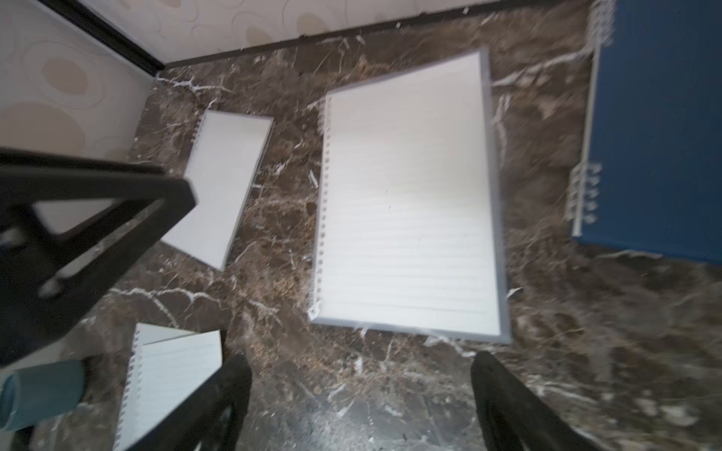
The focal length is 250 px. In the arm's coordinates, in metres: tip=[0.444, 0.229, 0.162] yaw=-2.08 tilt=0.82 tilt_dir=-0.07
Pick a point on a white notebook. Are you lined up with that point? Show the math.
White notebook: pixel (410, 259)
Going straight down, the gripper lands at: (429, 326)
Offset right in the image ≈ -0.015 m
Offset up in the image ≈ 0.057 m
Image right, in the arm's axes = (cos(yaw), sin(yaw)) = (cos(-2.08), sin(-2.08)) = (-0.487, -0.873)
Image up, in the arm's axes = (-sin(yaw), cos(yaw)) = (0.873, -0.487)
Move = offset right · image right + offset up · image up = -0.015 · (-0.487, -0.873) + 0.057 · (0.873, -0.487) = (0.057, -0.015) m
Goal = tip + move = (0.444, 0.229) + (0.057, -0.015) = (0.501, 0.214) m
Length of the move = √(0.057² + (-0.015)²) = 0.059 m
Lined up (within 0.02 m)? 0.059 ≥ 0.02, so no
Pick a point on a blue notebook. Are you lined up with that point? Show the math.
Blue notebook: pixel (645, 188)
Going straight down, the gripper lands at: (429, 326)
Offset right in the image ≈ 0.162 m
Offset up in the image ≈ 0.095 m
Image right, in the arm's axes = (cos(yaw), sin(yaw)) = (cos(-2.08), sin(-2.08)) = (-0.487, -0.873)
Image up, in the arm's axes = (-sin(yaw), cos(yaw)) = (0.873, -0.487)
Move = offset right · image right + offset up · image up = 0.162 · (-0.487, -0.873) + 0.095 · (0.873, -0.487) = (0.004, -0.188) m
Goal = tip + move = (0.444, 0.229) + (0.004, -0.188) = (0.448, 0.041) m
Length of the move = √(0.004² + (-0.188)²) = 0.188 m
Lined up (within 0.02 m)? 0.188 ≥ 0.02, so no
